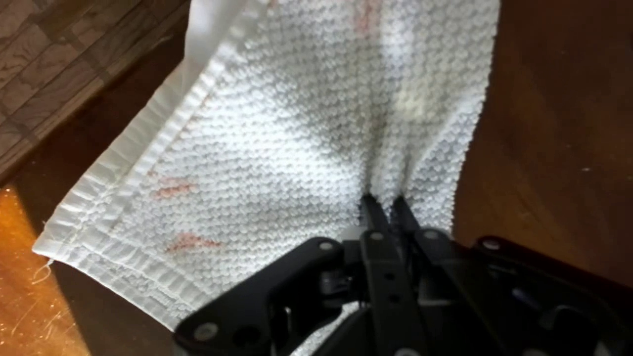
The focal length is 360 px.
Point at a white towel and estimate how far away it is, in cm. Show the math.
Pixel: (324, 115)
Endpoints: (50, 219), (490, 60)
Span in pixels = sqrt((490 - 50)**2 + (219 - 60)**2) = 468 px
True span ~ 20.1 cm
Distance = focal length * true span / span in pixels = 360 * 20.1 / 468 = 15.5 cm
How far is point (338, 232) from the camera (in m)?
0.176
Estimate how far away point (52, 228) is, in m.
0.164
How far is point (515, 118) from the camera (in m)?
0.161
